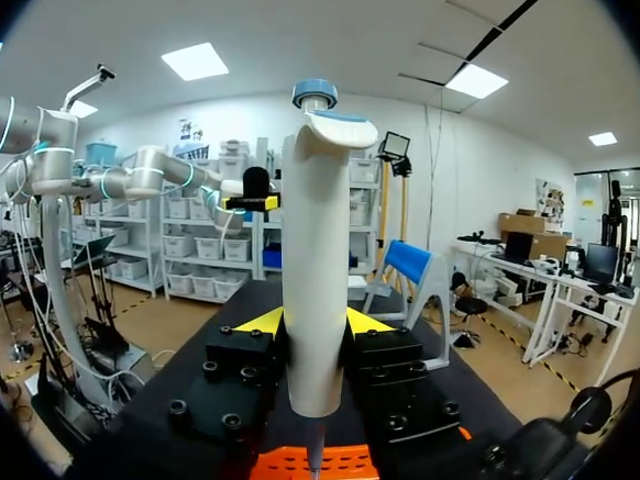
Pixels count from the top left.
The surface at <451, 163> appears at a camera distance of 265.7 cm.
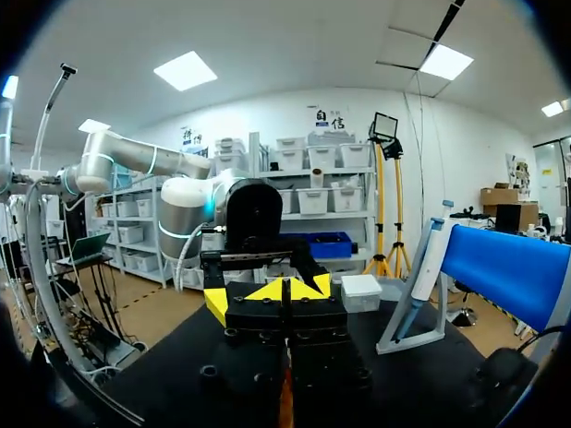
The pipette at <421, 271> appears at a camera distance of 21.3 cm.
